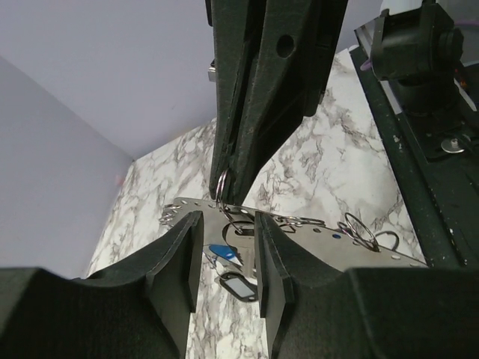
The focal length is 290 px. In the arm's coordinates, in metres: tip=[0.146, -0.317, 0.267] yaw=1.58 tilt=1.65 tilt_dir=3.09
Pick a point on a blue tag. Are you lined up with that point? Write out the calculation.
Blue tag: at (224, 253)
Spot straight below the gripper: (248, 237)
Gap right in the image ≈ -0.021 m
Gap up in the image ≈ 0.001 m
Image right, in the arm's axes = (cos(yaw), sin(yaw)) = (cos(1.58), sin(1.58)) = (-0.009, 1.000)
Image up, in the arm's axes = (-sin(yaw), cos(yaw)) = (-1.000, -0.009)
Move = gap right × image right + gap up × image up = -0.021 × (-0.009, 1.000) + 0.001 × (-1.000, -0.009) = (-0.001, -0.021) m
Goal = tip + move = (0.146, -0.317) + (-0.001, -0.021) = (0.145, -0.338) m
Length of the move = √((-0.001)² + (-0.021)²) = 0.021 m
Lined up (within 0.02 m)? 0.021 ≥ 0.02, so no
